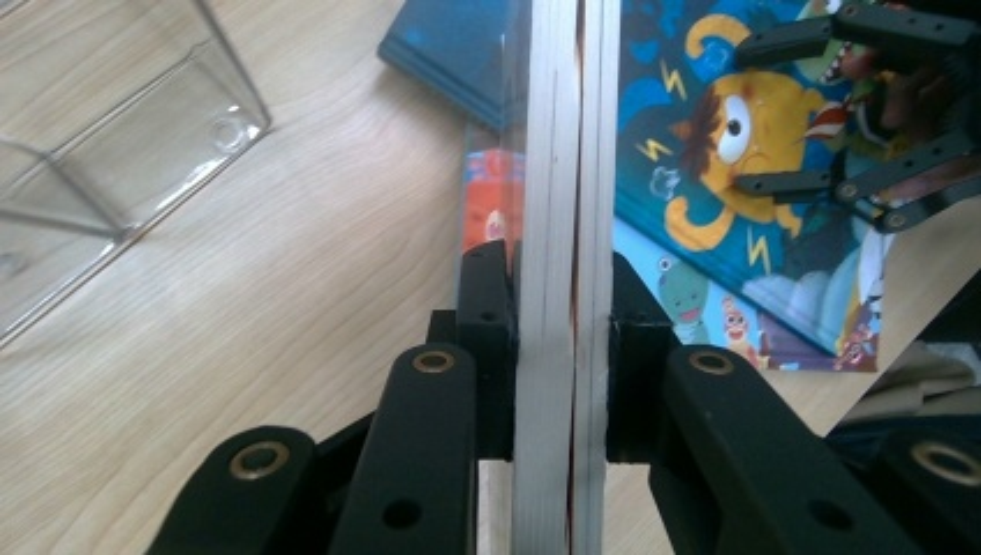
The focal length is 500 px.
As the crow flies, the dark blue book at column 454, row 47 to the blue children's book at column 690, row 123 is 4.9 inches.
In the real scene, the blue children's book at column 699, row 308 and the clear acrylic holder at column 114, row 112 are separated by 11.5 inches, point to point.
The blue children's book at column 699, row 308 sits 10.5 inches from the camera.
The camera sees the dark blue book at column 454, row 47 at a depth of 8.8 inches.
